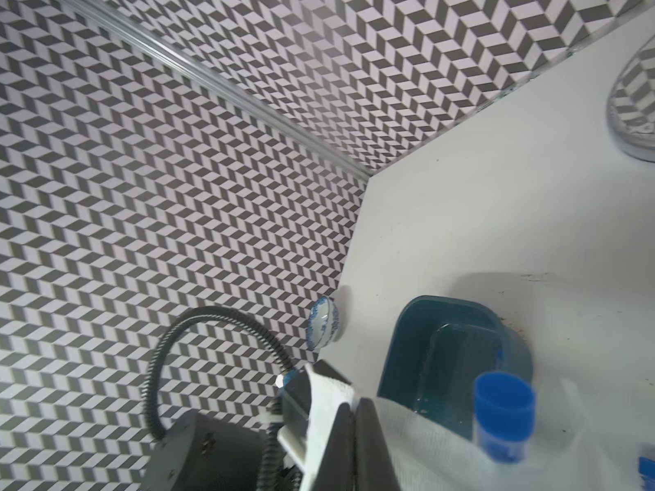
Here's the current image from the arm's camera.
Hey, which is nearer the camera, the point at column 637, row 345 or the point at column 215, row 295? Answer in JSON.
Answer: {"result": "point at column 637, row 345"}
how far is it the point at column 89, row 153 to the point at column 487, row 337
Use m. No need to be exact. Answer in JSON.
Answer: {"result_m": 0.76}
From the camera, how far is the point at column 89, row 153? Use m. No need to be exact. Answer in JSON.
Answer: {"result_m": 0.58}
Which sits further from the lens, the point at column 172, row 110 or the point at column 463, row 21? Answer in JSON.
Answer: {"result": "point at column 172, row 110"}
Which of the point at column 285, row 192 and the point at column 487, row 337 is at the front, depth-wise? Answer in JSON.
Answer: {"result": "point at column 487, row 337"}
Estimate the distance that separates the point at column 637, row 345 and the point at column 172, row 110. Use m. No need to be exact. Answer in JSON.
Answer: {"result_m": 0.82}
I need the actual distance from the point at column 463, row 21 to the point at column 285, row 192, not the on-screen one. Use m. No need to be exact. Answer in JSON.
Answer: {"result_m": 0.49}
